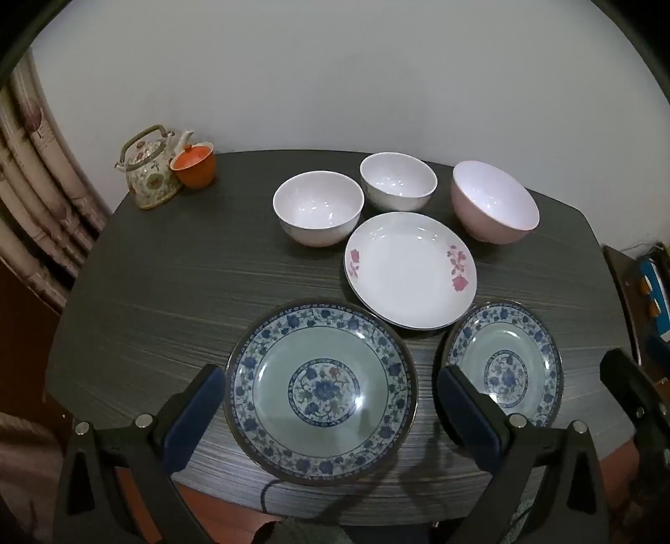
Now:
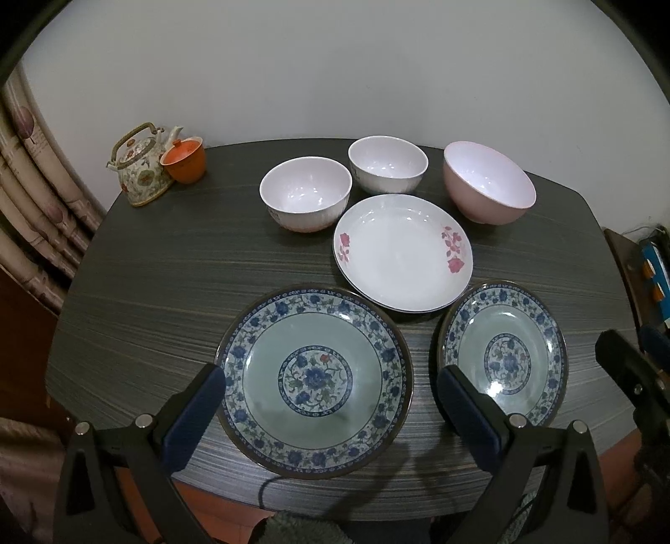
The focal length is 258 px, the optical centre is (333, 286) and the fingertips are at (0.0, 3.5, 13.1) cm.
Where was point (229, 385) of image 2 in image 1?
[240, 394]
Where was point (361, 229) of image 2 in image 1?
[371, 245]
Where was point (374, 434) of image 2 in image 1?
[380, 443]
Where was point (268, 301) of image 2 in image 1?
[280, 314]
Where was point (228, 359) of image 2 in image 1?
[240, 369]
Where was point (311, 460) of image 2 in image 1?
[319, 468]
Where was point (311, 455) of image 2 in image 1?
[319, 463]
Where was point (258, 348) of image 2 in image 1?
[268, 360]
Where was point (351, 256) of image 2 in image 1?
[361, 272]
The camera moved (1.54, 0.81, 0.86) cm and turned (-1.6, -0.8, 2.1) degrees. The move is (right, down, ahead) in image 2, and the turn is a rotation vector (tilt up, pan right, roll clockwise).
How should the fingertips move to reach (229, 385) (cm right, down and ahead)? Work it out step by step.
In image 1: (240, 394)
Lens distortion: too large to triangulate
Depth ≈ 22.6 cm
Right of the camera ≈ -10.3 cm
Down from the camera ≈ 9.8 cm
Offset = (right, down, depth) - fingertips = (-10.3, 9.8, 22.6) - (0.0, 3.5, 13.1) = (-10.3, 6.3, 9.5) cm
Would closing now pinch that exact spot? no
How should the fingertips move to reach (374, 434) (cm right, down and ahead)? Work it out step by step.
In image 1: (380, 443)
Lens distortion: too large to triangulate
Depth ≈ 20.3 cm
Right of the camera ≈ 3.7 cm
Down from the camera ≈ 13.4 cm
Offset = (right, down, depth) - fingertips = (3.7, 13.4, 20.3) - (0.0, 3.5, 13.1) = (3.7, 9.9, 7.2) cm
Would closing now pinch that exact spot? no
